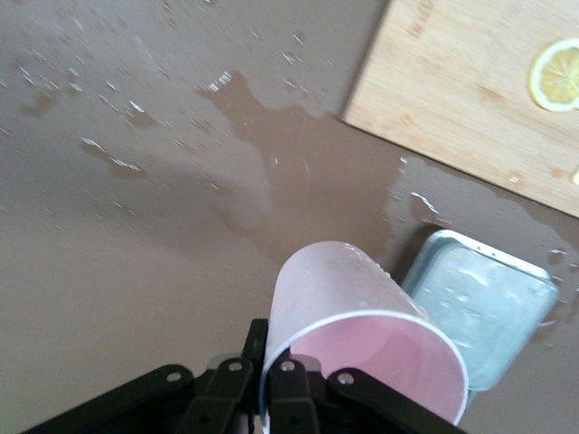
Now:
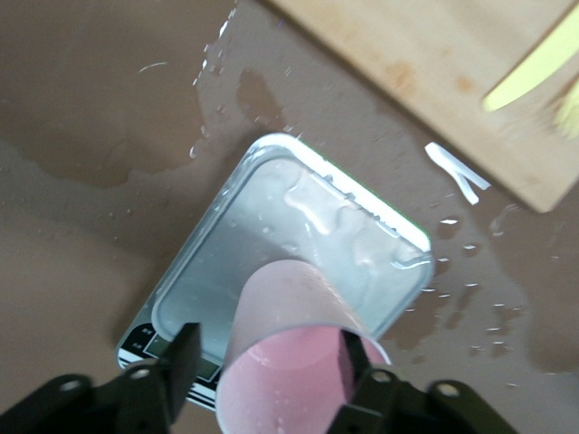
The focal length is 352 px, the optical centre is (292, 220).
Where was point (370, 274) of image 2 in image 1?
[515, 302]
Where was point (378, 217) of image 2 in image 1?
[516, 267]
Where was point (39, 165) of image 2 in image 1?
hidden
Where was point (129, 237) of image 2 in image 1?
hidden
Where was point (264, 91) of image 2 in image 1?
[426, 203]
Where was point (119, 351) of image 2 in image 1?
hidden
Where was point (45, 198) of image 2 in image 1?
hidden
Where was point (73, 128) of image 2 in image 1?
hidden
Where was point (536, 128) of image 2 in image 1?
out of view
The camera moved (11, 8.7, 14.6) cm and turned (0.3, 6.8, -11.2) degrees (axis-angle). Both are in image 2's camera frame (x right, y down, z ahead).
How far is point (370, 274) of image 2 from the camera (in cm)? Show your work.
Match in image 1: (515, 302)
Lens distortion: small
Corrected for the turn = (515, 302) rotated by (-0.3, -6.8, 11.2) degrees = (442, 334)
Disparity in x = 442 - 370 = 72 px
Pixels from centre = 442 - 292 = 150 px
Depth = (focal length * move right - pixels from centre * move ahead) / disparity = (352 * 11 - 150 * 14.6) / 72 = (3872 - 2190) / 72 = 1682 / 72 = 23.4 cm
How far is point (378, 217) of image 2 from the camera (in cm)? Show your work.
Match in image 1: (516, 267)
Lens distortion: small
Corrected for the turn = (516, 267) rotated by (-0.3, -6.8, 11.2) degrees = (449, 302)
Disparity in y = 302 - 217 = 85 px
Pixels from centre = 302 - 220 = 82 px
Depth = (focal length * move down - pixels from centre * move ahead) / disparity = (352 * 8.7 - 82 * 14.6) / 85 = (3062.4 - 1197.2) / 85 = 1865.2 / 85 = 21.9 cm
